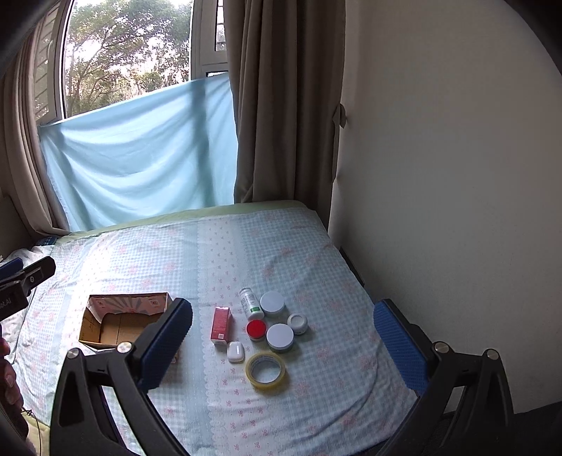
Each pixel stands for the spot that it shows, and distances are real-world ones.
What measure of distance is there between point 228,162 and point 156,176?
413 mm

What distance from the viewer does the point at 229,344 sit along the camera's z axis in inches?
20.12

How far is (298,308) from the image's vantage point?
0.609 metres

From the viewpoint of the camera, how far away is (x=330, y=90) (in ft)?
2.384

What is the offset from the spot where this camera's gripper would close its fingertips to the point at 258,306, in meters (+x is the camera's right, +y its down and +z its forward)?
(-0.064, 0.147, 0.447)

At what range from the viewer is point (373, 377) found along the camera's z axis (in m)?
0.432

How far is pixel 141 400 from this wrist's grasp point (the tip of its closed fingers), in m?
0.099

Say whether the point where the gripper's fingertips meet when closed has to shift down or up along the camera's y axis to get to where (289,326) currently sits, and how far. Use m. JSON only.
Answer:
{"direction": "down", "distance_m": 0.187}

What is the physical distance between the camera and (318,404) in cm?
39.3

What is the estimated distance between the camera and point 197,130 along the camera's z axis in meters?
0.921

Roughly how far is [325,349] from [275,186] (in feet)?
2.526

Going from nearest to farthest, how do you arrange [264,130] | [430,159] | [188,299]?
[430,159] < [188,299] < [264,130]

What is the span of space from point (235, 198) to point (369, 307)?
2.669 ft

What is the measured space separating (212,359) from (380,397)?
0.448 meters

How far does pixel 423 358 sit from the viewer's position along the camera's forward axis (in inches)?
2.43

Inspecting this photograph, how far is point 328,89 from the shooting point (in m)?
0.730

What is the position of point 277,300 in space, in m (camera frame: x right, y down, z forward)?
(-0.009, 0.170, 0.590)

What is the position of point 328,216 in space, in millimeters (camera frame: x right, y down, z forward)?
(249, -128, 1118)

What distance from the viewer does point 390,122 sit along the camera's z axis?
1.874ft

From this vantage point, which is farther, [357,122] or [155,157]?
[155,157]

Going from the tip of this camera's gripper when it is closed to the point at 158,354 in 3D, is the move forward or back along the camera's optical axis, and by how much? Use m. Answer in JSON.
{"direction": "back", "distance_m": 0.058}

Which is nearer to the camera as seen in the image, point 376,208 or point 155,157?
point 376,208

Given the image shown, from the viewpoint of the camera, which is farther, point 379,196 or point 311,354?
point 379,196

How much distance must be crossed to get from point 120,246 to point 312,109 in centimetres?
104.1

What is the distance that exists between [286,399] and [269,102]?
3.183ft

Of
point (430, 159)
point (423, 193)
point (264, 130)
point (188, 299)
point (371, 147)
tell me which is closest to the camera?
point (430, 159)

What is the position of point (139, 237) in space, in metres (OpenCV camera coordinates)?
(-0.627, -0.012, 0.809)
